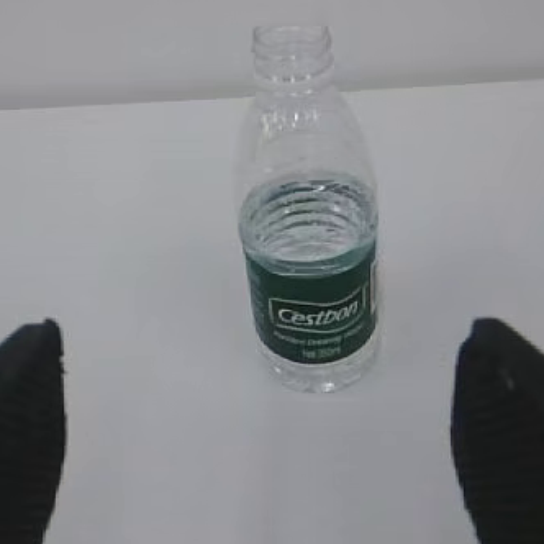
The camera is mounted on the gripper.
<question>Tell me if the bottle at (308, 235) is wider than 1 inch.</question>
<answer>Yep</answer>
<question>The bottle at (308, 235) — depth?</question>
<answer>32.8 centimetres</answer>
